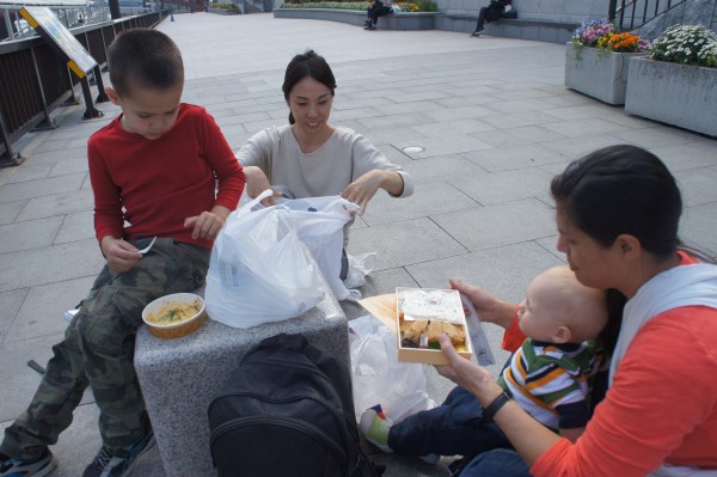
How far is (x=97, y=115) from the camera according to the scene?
8695 millimetres

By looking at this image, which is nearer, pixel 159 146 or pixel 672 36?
pixel 159 146

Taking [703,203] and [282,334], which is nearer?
[282,334]

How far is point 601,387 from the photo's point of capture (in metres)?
1.60

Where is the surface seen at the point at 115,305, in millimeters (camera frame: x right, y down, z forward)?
(-846, 233, 1880)

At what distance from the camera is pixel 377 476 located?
1804 millimetres

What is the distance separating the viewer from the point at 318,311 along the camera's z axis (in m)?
1.91

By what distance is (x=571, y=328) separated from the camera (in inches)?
63.1

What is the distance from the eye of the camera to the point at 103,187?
2145 mm

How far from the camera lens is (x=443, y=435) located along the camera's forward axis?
1955 mm

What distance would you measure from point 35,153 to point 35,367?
514cm

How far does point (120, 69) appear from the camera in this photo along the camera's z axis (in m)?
1.92

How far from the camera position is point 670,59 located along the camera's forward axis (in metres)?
6.26

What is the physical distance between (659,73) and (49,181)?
6.93 meters

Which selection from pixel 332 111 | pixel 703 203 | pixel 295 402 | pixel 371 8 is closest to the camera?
pixel 295 402

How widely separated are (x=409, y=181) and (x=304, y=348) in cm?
129

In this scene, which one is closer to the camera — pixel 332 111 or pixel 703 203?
pixel 703 203

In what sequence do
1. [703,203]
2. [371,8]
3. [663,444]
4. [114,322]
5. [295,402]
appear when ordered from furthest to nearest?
[371,8]
[703,203]
[114,322]
[295,402]
[663,444]

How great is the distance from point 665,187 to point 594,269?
0.82ft

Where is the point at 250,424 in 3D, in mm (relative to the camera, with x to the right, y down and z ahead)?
(-294, 507, 1470)

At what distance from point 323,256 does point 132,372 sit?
0.94 m

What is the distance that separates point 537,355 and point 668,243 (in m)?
0.57

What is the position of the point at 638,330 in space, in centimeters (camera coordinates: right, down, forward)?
(66, 22, 126)
